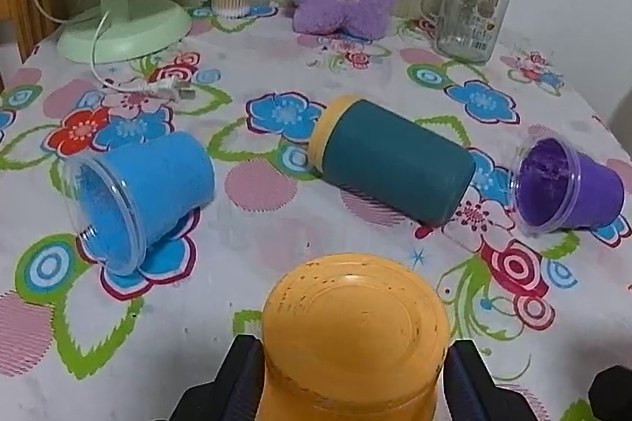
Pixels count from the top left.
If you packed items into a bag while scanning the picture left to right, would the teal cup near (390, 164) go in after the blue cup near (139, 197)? yes
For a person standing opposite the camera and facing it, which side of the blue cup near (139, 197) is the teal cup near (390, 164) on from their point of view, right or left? left
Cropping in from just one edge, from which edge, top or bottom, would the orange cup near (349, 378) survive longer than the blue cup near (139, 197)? top
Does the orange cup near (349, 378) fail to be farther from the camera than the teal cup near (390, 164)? yes
